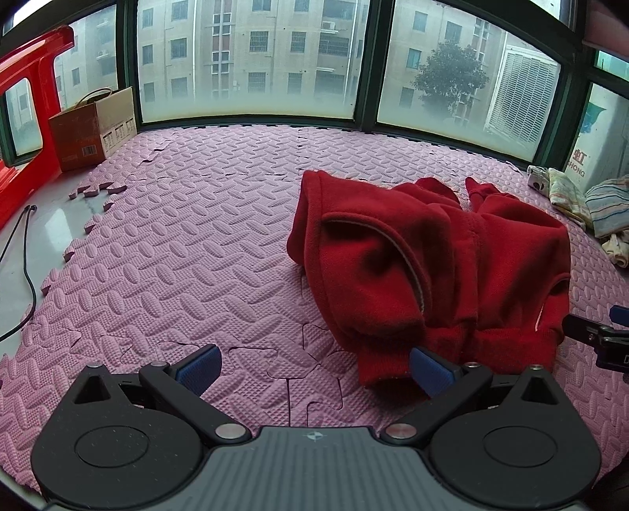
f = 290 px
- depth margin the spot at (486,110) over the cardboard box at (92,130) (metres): 0.210
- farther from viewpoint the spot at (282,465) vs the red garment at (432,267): red garment at (432,267)
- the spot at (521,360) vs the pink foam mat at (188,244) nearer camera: spot at (521,360)
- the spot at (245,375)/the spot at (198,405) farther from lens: spot at (245,375)
